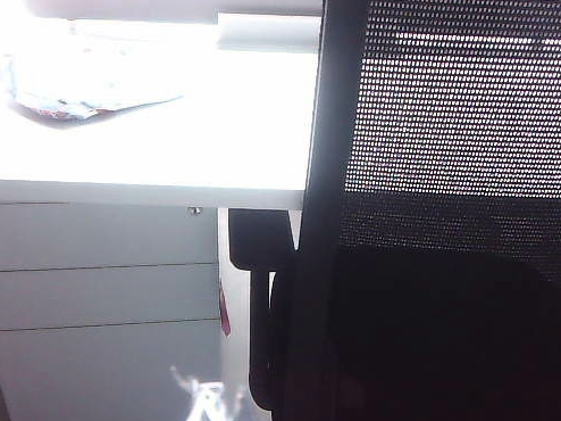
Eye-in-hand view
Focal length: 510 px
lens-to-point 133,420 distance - 1178 millimetres
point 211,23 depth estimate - 1240 millimetres
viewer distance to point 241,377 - 1342 millimetres
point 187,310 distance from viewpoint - 1029 millimetres
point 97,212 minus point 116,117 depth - 171 millimetres
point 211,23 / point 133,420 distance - 943 millimetres
